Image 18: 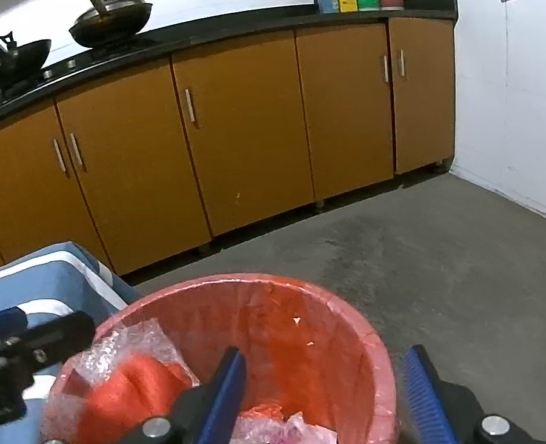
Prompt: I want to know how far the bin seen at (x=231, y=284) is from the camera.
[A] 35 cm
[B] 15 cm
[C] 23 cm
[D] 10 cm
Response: A

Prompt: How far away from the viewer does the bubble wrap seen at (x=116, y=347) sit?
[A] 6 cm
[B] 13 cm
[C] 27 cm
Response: C

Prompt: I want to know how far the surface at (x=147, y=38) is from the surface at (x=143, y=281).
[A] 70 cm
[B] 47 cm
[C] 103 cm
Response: C

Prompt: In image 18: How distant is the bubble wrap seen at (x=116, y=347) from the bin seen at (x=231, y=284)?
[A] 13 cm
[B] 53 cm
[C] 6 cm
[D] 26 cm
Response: A

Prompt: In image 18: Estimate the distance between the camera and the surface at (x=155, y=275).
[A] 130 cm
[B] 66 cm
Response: A

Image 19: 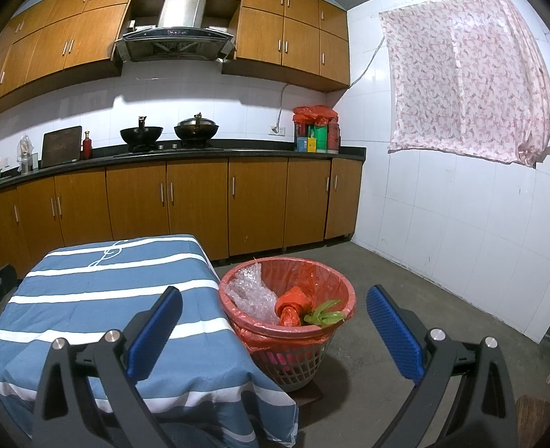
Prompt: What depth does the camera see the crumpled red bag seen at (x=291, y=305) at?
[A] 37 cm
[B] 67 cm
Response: A

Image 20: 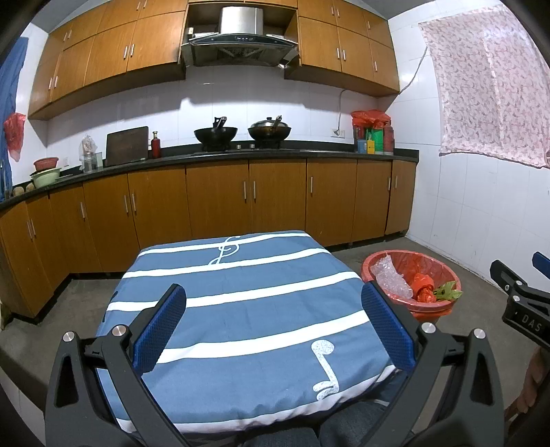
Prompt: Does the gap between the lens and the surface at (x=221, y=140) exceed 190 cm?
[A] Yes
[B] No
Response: B

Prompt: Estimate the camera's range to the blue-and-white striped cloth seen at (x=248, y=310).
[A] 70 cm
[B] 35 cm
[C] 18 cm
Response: B

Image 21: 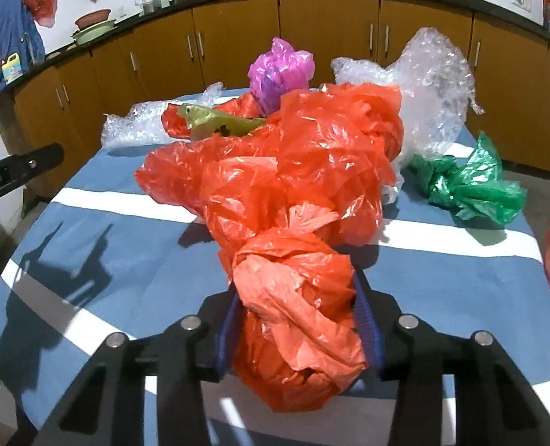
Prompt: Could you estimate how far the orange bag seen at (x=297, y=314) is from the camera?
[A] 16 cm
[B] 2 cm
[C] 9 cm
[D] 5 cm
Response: C

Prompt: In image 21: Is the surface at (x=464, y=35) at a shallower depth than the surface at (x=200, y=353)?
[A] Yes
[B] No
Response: B

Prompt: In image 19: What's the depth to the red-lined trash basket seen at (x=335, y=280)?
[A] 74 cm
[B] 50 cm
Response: B

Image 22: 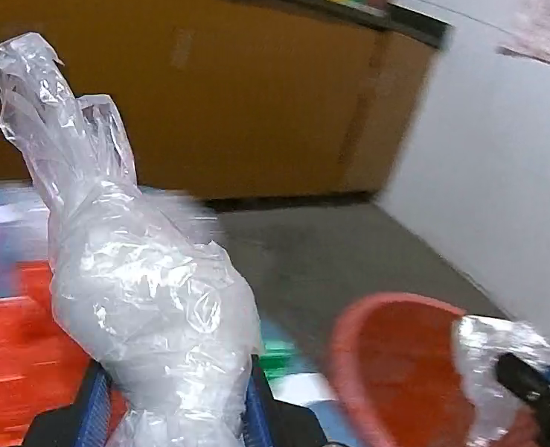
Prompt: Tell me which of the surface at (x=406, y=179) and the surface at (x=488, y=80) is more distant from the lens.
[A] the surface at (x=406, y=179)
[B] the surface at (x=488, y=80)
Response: A

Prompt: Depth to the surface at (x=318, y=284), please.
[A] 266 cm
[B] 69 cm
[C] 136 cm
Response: C

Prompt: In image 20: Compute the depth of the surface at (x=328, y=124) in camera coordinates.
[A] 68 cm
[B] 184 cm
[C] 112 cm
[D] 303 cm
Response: B

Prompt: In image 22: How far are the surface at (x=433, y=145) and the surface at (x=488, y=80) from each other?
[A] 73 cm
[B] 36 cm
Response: B

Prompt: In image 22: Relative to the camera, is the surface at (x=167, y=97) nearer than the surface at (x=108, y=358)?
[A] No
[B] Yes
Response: A

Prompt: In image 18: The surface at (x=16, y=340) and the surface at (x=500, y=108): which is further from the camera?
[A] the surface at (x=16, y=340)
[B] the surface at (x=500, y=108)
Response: B

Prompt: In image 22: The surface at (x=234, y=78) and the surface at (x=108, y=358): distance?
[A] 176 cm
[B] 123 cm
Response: B

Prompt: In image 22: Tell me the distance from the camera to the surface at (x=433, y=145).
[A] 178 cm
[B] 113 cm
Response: A

